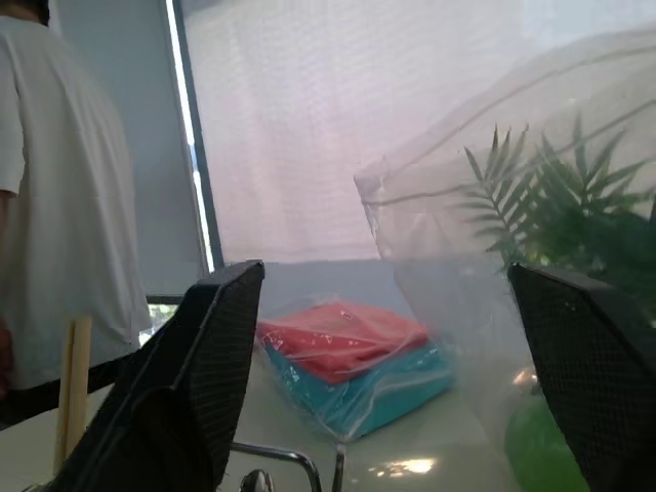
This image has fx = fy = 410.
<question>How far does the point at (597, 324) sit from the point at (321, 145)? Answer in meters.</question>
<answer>0.980m</answer>
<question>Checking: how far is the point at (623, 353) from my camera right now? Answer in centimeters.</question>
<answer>6.2cm</answer>
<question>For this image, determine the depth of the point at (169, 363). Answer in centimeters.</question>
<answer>6.0cm</answer>
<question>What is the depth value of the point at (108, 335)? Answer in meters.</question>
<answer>0.945m</answer>
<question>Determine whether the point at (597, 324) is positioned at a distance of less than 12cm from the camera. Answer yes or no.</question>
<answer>yes</answer>
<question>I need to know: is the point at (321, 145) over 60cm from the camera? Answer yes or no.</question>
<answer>yes</answer>
